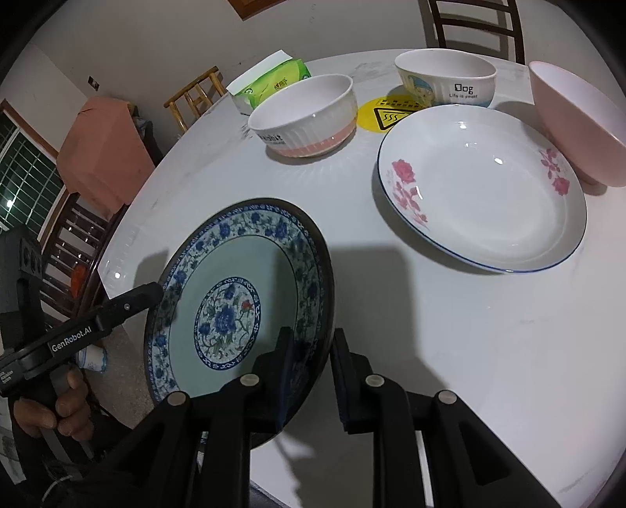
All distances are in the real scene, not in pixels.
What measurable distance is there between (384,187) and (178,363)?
213 mm

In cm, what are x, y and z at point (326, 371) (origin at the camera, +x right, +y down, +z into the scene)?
(1.1, 6.4, 14.2)

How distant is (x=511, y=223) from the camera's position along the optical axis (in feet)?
0.402

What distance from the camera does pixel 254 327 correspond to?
0.535 ft

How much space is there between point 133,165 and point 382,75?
214.5cm

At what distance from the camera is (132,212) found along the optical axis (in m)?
0.457

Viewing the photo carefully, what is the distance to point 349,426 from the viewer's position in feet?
0.213

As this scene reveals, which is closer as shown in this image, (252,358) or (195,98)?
(252,358)

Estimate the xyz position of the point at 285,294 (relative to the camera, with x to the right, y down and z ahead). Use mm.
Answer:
(-16, 16, 160)

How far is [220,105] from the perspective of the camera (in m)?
0.534

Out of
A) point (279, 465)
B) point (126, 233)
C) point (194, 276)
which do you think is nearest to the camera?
point (279, 465)

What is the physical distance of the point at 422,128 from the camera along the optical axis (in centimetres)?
16.8

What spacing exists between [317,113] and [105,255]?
599 mm

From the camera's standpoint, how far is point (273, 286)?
6.60 inches

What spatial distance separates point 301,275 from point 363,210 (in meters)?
0.075

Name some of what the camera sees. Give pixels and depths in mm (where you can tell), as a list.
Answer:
- white rose plate (481, 187): 143 mm
- blue floral plate (243, 265): 189 mm
- Dog bowl (446, 78)
- pink bowl (575, 117)
- yellow sticker (387, 113): 228 mm

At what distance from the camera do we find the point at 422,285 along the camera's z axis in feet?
0.459

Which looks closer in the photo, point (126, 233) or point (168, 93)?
point (126, 233)
